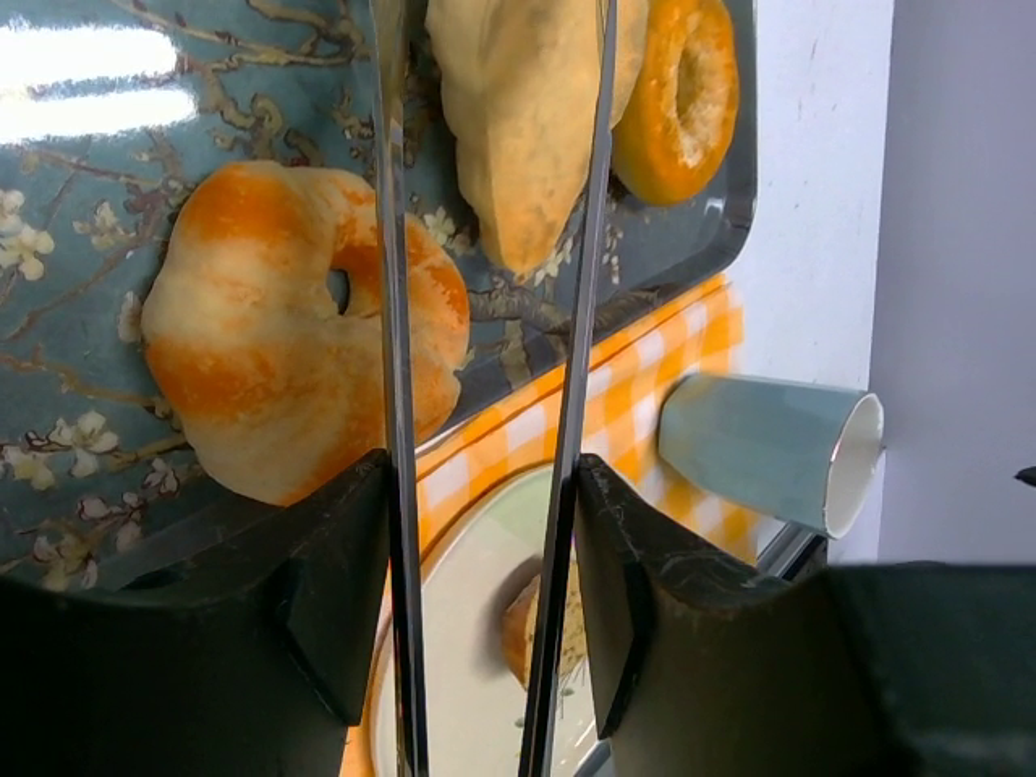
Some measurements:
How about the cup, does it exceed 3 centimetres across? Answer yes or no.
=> Yes.
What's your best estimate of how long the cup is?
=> Approx. 12.7 centimetres.
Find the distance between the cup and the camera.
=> Approx. 33.6 centimetres.
